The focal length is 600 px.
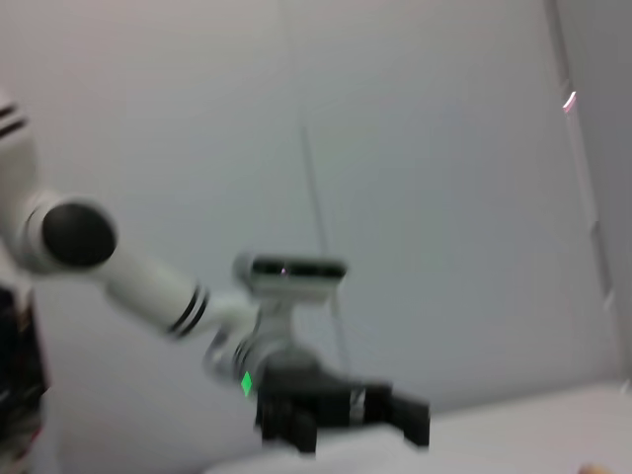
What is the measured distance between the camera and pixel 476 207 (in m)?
0.88

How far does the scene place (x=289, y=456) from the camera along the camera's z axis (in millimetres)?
802

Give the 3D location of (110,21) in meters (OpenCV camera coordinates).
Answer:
(-0.275, -0.281, 0.781)

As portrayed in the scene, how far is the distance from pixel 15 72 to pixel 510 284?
735mm

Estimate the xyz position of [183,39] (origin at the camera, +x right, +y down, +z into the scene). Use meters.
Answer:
(-0.184, -0.264, 0.797)

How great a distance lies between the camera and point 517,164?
0.89 m

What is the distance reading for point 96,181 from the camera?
30.71 inches

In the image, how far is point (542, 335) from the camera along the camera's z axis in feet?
2.99

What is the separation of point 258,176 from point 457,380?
42.0 centimetres

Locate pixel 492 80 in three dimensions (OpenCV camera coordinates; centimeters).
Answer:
(24.7, -23.0, 87.8)

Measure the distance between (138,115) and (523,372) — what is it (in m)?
0.67

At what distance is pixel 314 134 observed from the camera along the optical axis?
0.83 metres

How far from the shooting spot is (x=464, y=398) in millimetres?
893

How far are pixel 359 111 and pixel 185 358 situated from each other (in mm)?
417

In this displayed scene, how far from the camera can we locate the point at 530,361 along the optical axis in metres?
0.91

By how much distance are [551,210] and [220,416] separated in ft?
1.86

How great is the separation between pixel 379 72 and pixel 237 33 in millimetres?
203

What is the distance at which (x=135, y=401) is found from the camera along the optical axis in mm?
799
